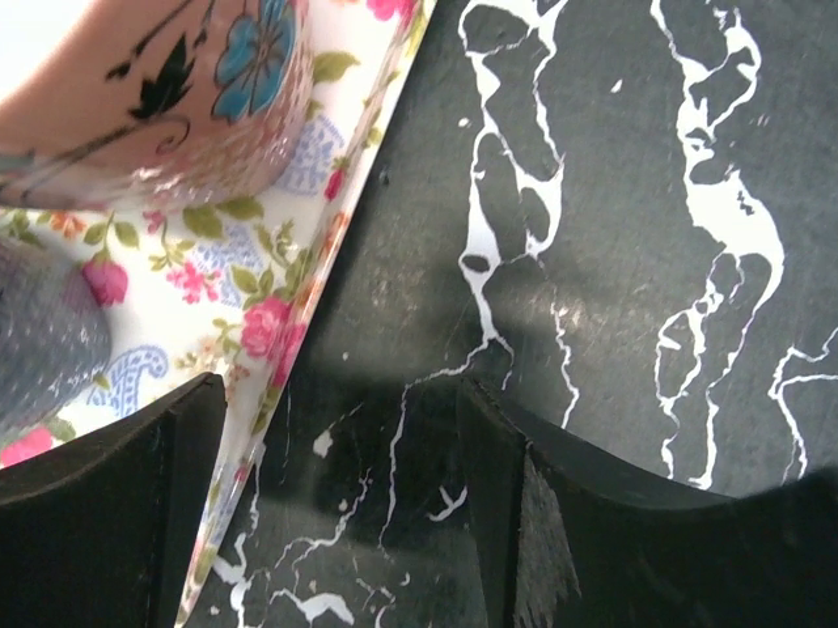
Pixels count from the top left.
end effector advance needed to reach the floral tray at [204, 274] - 0.033 metres
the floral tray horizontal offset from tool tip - left by 0.038 metres
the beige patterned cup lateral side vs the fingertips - left
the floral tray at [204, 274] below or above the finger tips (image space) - above
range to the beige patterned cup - 0.059 metres
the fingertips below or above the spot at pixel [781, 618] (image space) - above
